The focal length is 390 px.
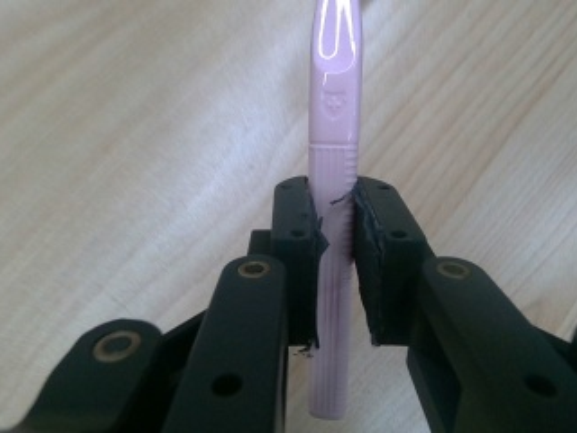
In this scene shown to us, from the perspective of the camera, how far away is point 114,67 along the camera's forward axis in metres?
0.168

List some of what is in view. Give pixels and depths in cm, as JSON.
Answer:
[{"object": "pink toothbrush", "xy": [332, 136], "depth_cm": 9.2}]

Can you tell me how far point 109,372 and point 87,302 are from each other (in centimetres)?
11.9

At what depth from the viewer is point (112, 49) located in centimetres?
16.9

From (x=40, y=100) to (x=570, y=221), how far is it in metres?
0.235

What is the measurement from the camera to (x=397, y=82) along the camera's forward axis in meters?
0.171

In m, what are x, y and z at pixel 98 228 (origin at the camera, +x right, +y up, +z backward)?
(-0.077, -0.005, -0.163)

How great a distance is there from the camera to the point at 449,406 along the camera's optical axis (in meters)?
0.067

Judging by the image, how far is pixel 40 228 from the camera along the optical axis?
0.533 ft

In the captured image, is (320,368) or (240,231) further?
(240,231)

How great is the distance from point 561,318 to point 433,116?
0.106 metres

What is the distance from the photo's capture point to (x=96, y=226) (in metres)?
0.163

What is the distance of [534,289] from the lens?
16.6 centimetres

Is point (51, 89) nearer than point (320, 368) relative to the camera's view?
No

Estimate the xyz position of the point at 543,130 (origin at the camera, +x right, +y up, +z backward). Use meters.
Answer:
(0.116, 0.039, -0.172)

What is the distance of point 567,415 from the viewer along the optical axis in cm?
4.6

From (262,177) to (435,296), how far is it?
10.9 centimetres

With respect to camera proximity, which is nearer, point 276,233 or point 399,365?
point 276,233
